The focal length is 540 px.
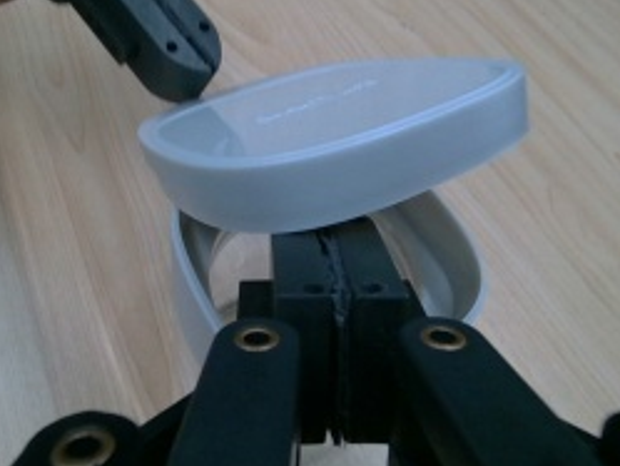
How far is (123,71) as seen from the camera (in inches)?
11.91

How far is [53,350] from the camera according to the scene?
216 millimetres

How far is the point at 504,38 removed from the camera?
38.5cm

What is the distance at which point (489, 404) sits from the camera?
6.1cm

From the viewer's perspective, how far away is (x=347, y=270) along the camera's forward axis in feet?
0.280

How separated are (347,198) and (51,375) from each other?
173 mm

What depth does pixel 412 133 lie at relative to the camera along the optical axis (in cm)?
9.0

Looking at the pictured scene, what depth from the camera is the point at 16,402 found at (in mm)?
203

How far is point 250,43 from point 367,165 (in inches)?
10.65

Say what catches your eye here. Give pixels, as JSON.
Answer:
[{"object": "lid", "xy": [349, 130]}]

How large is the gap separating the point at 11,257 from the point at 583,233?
0.949ft

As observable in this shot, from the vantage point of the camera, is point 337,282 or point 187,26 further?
point 187,26

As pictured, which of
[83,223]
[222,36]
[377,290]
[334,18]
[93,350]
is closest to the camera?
[377,290]

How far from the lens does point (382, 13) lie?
1.232 ft

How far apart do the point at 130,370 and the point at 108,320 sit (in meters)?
0.024

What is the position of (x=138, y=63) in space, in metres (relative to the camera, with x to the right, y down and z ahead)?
(-0.048, -0.047, 0.147)

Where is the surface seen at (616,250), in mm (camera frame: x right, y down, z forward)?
(163, 9, 300)

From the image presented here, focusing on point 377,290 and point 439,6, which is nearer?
point 377,290
